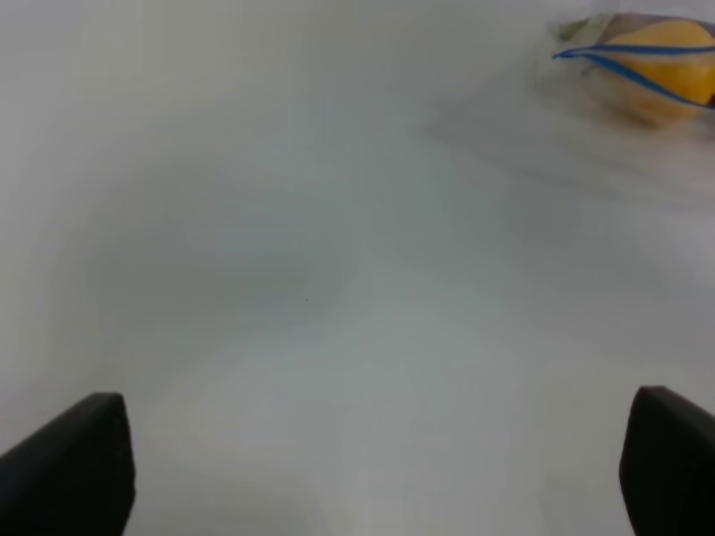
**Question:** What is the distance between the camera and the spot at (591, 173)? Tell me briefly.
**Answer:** From the lens, the spot at (591, 173) is about 48.5 centimetres away.

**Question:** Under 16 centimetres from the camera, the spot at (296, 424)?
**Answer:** No.

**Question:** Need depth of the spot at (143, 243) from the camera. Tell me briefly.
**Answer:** From where the picture was taken, the spot at (143, 243) is about 42.9 centimetres away.

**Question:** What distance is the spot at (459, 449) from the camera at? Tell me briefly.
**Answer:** From the viewpoint of this photo, the spot at (459, 449) is 35.6 centimetres away.

